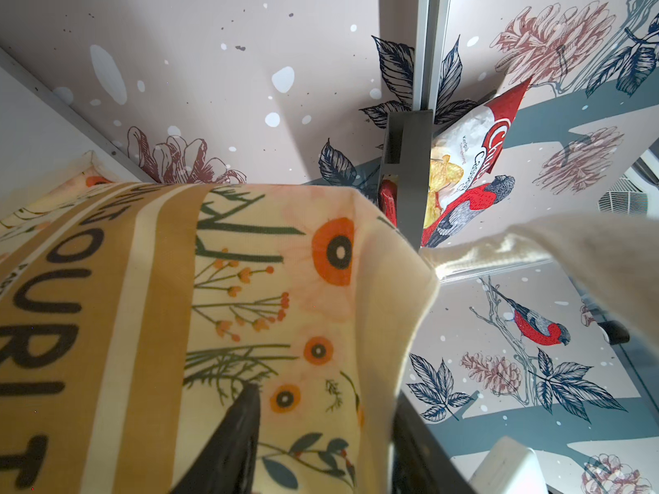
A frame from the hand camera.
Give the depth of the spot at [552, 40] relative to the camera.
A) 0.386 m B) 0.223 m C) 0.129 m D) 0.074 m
A
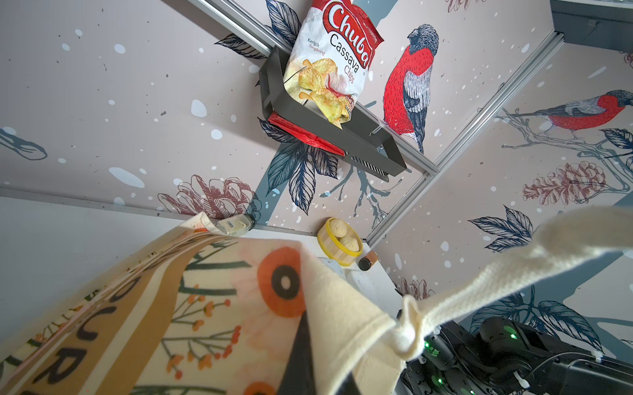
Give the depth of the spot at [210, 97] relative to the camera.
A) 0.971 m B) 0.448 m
B
